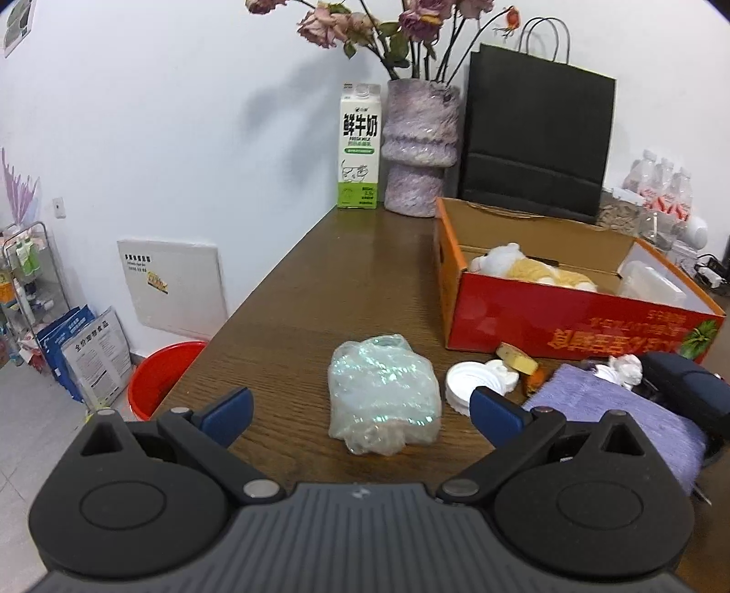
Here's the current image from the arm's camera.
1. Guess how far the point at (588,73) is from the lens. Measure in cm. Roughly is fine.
The point at (588,73) sits 38 cm from the camera.
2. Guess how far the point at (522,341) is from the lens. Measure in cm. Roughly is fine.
The point at (522,341) sits 26 cm from the camera.
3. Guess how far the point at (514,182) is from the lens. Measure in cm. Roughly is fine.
The point at (514,182) sits 52 cm from the camera.
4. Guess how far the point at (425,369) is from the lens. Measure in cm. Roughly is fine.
The point at (425,369) sits 17 cm from the camera.
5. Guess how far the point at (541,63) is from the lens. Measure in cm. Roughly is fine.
The point at (541,63) sits 40 cm from the camera.
